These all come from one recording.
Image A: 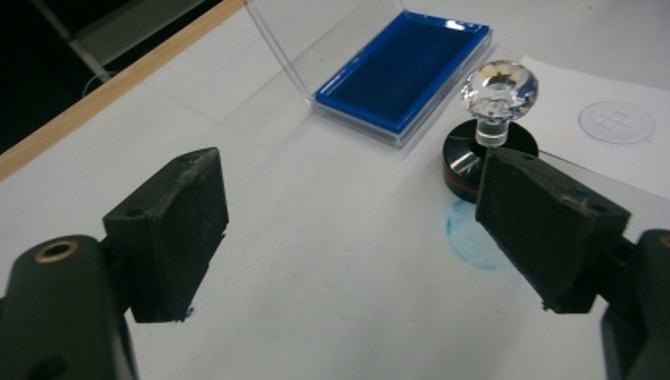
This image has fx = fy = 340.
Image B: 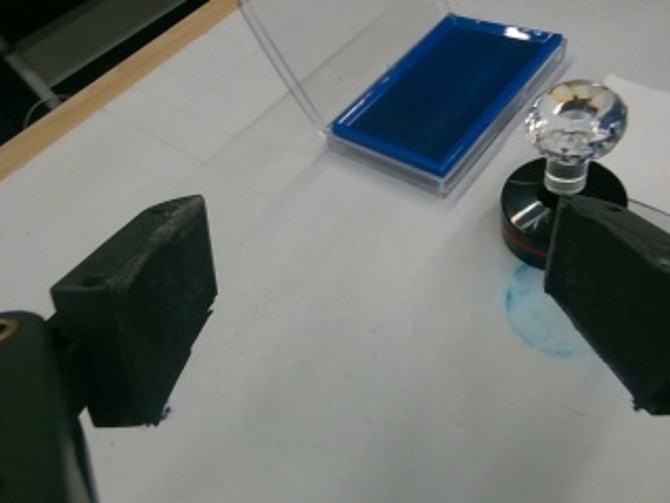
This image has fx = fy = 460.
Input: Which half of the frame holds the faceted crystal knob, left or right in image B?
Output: right
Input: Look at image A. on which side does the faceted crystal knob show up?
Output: right
